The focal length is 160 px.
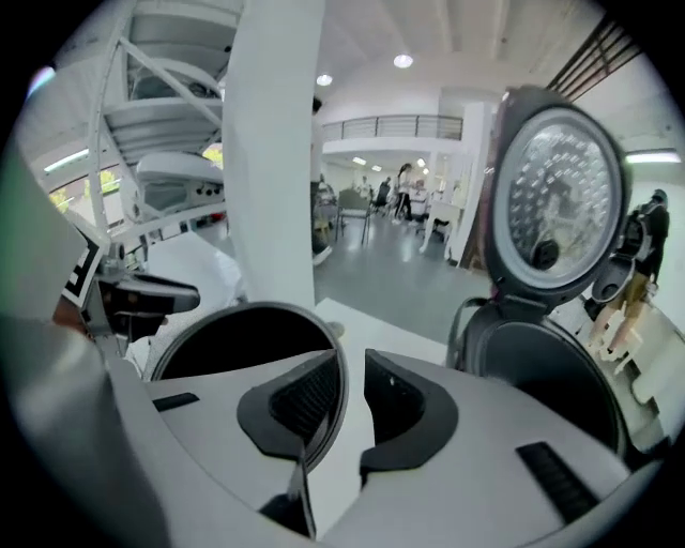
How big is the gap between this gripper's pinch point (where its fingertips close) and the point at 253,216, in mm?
501

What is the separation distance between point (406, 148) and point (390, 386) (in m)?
6.03

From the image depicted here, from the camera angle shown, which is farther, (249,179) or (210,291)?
(210,291)

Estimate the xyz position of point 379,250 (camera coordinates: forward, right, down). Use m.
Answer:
(2.331, 0.428, -0.314)

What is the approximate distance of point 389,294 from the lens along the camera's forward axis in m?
1.49

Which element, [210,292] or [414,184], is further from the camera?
[414,184]

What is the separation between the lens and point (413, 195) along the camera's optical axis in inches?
160.08

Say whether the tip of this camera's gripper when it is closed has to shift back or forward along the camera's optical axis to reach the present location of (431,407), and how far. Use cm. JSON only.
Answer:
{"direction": "back", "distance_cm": 6.1}

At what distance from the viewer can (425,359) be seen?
312 mm

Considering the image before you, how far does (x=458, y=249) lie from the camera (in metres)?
1.88

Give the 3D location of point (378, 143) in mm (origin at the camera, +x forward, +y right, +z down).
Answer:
(4532, 939, -4317)

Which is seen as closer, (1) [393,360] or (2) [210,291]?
(1) [393,360]

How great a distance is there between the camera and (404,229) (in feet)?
11.15

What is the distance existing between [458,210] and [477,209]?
0.30m

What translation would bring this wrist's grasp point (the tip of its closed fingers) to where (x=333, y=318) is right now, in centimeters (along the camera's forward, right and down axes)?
(30.9, -3.8, 6.9)

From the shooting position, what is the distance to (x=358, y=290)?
5.046 ft

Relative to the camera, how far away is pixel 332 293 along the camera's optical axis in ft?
4.84

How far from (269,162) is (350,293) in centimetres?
123.6

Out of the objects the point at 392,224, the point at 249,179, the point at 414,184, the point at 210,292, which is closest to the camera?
the point at 249,179

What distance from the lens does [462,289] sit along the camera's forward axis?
5.099ft

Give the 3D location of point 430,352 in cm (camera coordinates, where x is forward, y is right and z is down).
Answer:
(32.7, 18.6, 18.6)

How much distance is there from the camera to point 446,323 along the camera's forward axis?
1.18 metres

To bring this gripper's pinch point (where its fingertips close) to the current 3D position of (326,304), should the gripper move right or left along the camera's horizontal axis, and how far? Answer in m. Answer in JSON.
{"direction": "left", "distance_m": 0.061}

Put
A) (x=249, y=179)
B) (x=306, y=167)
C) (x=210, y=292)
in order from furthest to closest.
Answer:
1. (x=210, y=292)
2. (x=306, y=167)
3. (x=249, y=179)

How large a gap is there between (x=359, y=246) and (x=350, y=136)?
16.677ft

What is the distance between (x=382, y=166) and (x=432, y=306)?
5.24 meters

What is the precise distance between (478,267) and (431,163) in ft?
12.66
